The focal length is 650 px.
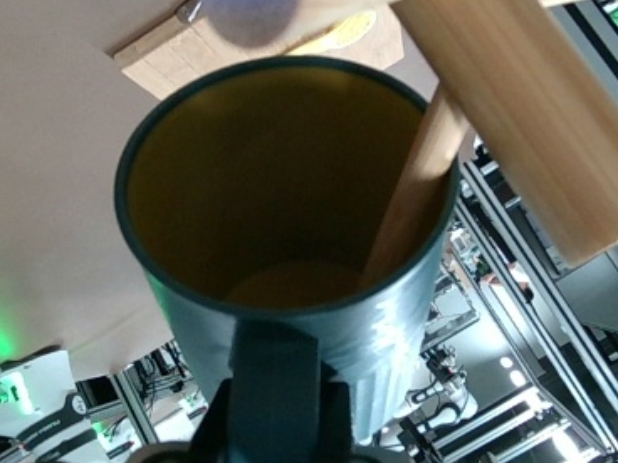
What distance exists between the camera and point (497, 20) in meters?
0.118

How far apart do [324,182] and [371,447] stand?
0.257 feet

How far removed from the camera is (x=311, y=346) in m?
0.129

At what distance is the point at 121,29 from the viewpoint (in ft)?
1.558

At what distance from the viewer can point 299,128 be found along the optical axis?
17.5cm

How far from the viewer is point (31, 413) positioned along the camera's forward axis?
46.20 inches

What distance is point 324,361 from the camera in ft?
0.462

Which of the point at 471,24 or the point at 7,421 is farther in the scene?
the point at 7,421

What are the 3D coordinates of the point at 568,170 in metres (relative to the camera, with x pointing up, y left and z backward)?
(0.011, -0.046, -0.114)

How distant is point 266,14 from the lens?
8.3 cm

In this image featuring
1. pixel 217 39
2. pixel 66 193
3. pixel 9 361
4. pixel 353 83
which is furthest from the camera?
pixel 9 361

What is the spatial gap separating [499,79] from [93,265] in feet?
2.913

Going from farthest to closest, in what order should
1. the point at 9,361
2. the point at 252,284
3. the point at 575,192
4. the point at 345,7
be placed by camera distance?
the point at 9,361 > the point at 252,284 > the point at 575,192 > the point at 345,7

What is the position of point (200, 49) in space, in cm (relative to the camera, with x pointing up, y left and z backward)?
(14.9, 8.8, -52.6)

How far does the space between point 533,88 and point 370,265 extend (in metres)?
0.054

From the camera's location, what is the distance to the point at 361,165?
0.583 ft

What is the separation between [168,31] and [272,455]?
1.399ft

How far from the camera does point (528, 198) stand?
0.123 m

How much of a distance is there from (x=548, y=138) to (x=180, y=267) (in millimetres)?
105

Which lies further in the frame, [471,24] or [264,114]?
[264,114]

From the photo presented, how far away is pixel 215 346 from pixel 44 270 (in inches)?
30.57

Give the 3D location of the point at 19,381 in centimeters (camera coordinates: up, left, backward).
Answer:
(-26.5, 51.4, -117.7)
